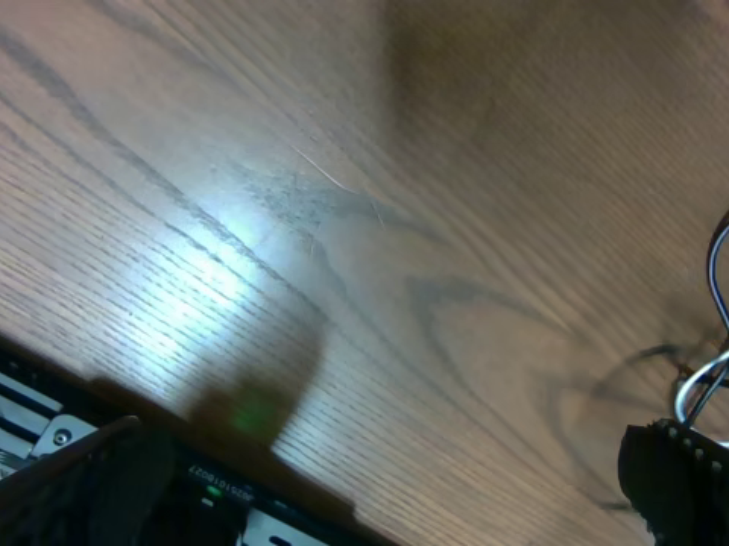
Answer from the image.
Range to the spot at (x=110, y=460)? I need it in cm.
~8.1 centimeters
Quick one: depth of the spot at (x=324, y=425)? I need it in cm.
~32.7 centimeters
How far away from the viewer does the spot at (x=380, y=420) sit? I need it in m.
~0.327 meters
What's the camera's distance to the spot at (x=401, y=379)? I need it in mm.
~319 millimeters
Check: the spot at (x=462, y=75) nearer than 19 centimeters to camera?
No
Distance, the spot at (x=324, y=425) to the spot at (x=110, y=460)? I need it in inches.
~10.1 inches
